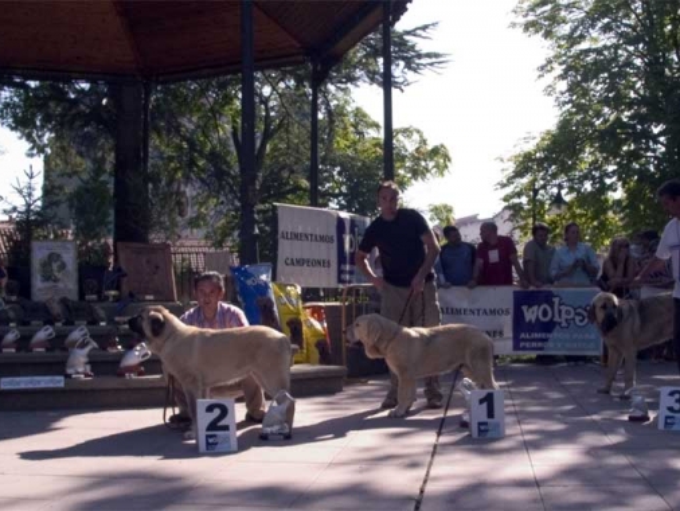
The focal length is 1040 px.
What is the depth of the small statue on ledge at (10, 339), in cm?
1120.3
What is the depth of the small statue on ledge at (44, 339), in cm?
1111.7
